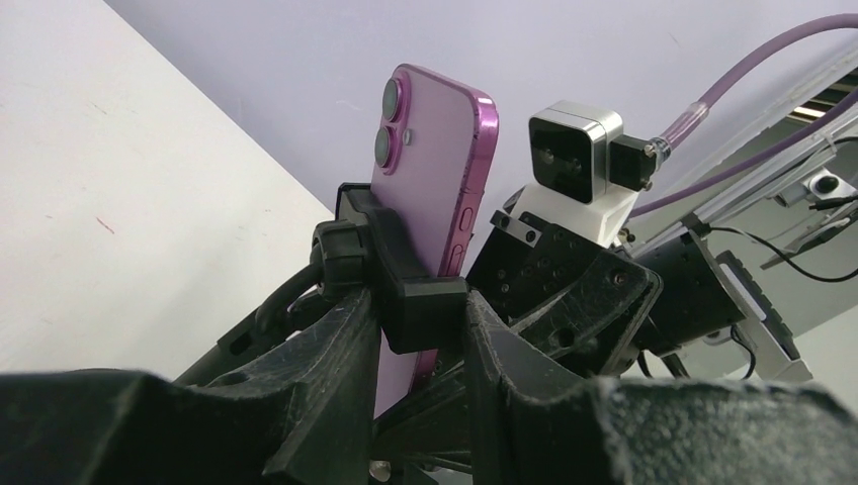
How much lateral travel brings the tool tip in line with the purple phone seen at column 436, row 136? Measure in meters. Format: JSON Use signs: + is right.
Answer: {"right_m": 0.005}
How far to go forward till I'm level with the purple phone seen at column 436, row 136? Measure in meters. Format: JSON
Answer: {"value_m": 0.033}
